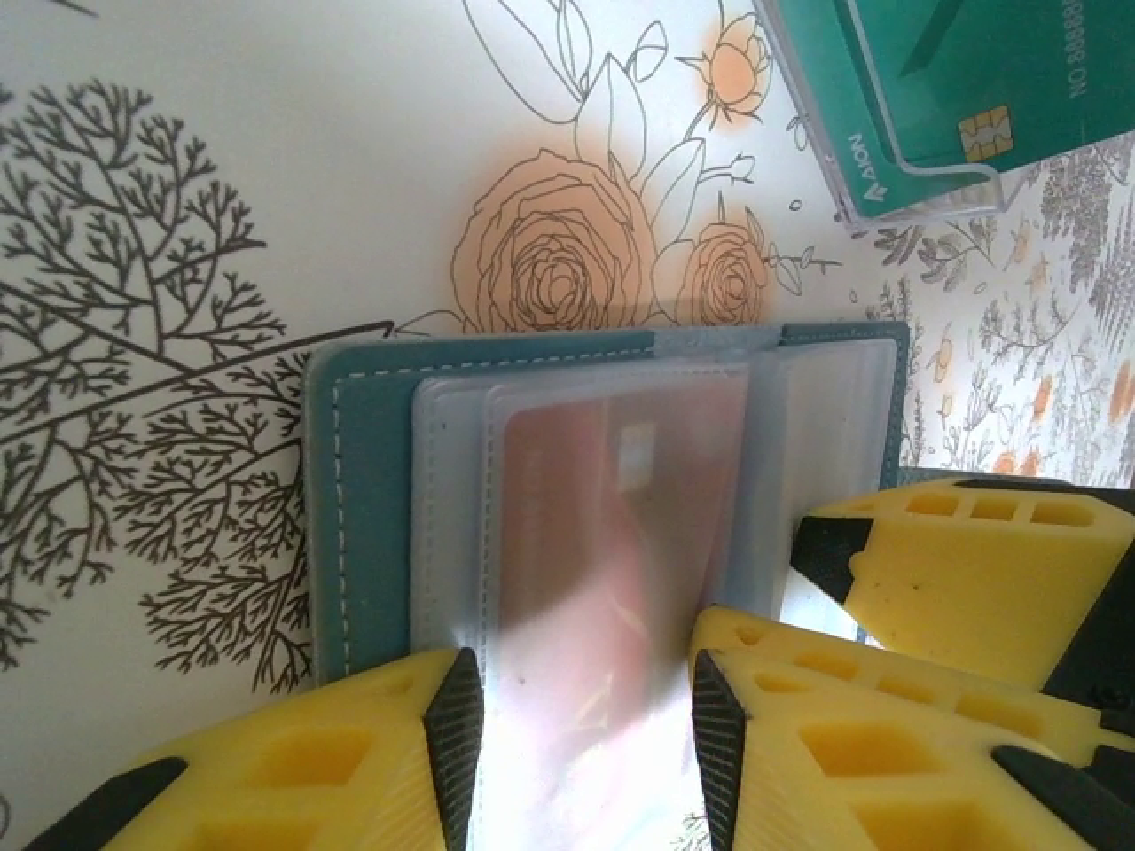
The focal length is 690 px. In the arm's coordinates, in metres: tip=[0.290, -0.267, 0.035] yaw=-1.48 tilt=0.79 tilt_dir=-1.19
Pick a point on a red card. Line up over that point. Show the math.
Red card: at (610, 513)
Spot straight below the gripper: (544, 654)
Error right in the image ≈ 0.013 m
Error up in the image ≈ 0.019 m
Image right, in the arm's axes = (cos(yaw), sin(yaw)) = (cos(-1.48), sin(-1.48)) = (0.091, -0.996)
Image up, in the arm's axes = (-sin(yaw), cos(yaw)) = (0.996, 0.091)
Move = error right · image right + error up · image up = 0.013 · (0.091, -0.996) + 0.019 · (0.996, 0.091) = (0.020, -0.011) m
Target = tip + move = (0.290, -0.267) + (0.020, -0.011) = (0.310, -0.278) m
Distance to move = √(0.020² + (-0.011)²) = 0.023 m
Already lined up (within 0.02 m)? 0.023 ≥ 0.02, so no
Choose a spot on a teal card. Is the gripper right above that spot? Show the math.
Teal card: at (921, 89)
Spot straight below the gripper: (544, 654)
Error right in the image ≈ 0.087 m
Error up in the image ≈ 0.085 m
Image right, in the arm's axes = (cos(yaw), sin(yaw)) = (cos(-1.48), sin(-1.48)) = (0.091, -0.996)
Image up, in the arm's axes = (-sin(yaw), cos(yaw)) = (0.996, 0.091)
Move = error right · image right + error up · image up = 0.087 · (0.091, -0.996) + 0.085 · (0.996, 0.091) = (0.093, -0.079) m
Target = tip + move = (0.290, -0.267) + (0.093, -0.079) = (0.383, -0.346) m
Distance to move = √(0.093² + (-0.079)²) = 0.122 m
Lined up (within 0.02 m)? 0.122 ≥ 0.02, so no
